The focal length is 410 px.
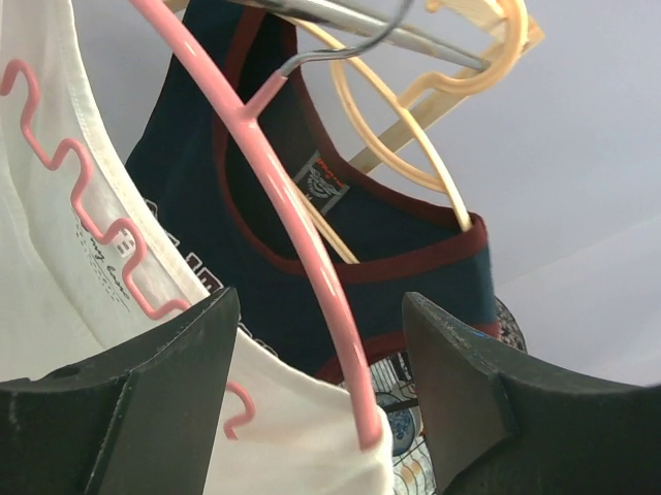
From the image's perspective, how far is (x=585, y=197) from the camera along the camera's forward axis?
72.1cm

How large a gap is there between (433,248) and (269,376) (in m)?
0.16

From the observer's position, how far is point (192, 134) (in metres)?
0.34

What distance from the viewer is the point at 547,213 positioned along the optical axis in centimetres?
75.4

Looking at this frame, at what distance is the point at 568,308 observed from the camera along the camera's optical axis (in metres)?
0.84

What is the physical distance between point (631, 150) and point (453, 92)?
0.56m

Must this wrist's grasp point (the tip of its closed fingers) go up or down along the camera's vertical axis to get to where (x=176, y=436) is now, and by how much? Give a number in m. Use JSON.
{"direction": "down", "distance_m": 0.023}

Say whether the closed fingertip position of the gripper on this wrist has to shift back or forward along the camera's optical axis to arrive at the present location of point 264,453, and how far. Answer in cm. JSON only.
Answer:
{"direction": "forward", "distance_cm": 3.0}

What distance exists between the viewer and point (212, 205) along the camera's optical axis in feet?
1.17

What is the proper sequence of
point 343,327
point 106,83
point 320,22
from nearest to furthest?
1. point 320,22
2. point 343,327
3. point 106,83

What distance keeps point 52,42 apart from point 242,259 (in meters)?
0.22

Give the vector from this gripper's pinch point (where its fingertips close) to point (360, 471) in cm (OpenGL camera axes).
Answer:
(1.6, -6.6, -0.4)

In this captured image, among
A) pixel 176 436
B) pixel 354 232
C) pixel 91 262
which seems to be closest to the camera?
pixel 176 436

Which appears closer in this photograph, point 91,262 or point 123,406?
point 123,406

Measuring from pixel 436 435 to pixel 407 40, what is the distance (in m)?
0.17

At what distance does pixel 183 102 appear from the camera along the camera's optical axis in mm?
335

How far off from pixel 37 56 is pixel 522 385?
22.8 centimetres

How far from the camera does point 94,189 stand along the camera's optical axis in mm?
183

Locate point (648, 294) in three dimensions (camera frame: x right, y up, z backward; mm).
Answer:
(607, -80, -745)

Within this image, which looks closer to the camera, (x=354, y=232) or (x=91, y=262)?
(x=91, y=262)

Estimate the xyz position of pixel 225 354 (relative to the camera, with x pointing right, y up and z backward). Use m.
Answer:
(-0.032, -0.034, -0.132)

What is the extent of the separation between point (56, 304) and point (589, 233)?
0.92 m

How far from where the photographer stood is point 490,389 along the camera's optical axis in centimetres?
7.2

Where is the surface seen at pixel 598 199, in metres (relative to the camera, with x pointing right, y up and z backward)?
(0.503, 0.094, -0.730)

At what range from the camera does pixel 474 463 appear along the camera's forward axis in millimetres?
80

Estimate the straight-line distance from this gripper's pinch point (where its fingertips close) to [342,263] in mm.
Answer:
180

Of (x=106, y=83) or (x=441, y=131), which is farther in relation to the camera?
(x=441, y=131)
